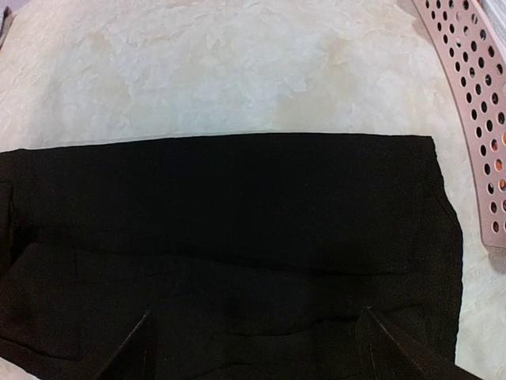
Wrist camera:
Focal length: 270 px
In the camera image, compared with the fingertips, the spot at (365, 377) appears lower.
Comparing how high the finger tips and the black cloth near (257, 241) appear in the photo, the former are lower.
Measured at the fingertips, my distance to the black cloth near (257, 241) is 9.4 cm.
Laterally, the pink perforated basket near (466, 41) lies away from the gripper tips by 16.4 cm to the right.
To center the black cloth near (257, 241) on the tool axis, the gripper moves 0.1 cm to the right and 2.4 cm down.
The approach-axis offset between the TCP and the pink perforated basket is 11.3 cm.
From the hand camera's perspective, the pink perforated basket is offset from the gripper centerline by 13.1 cm up.
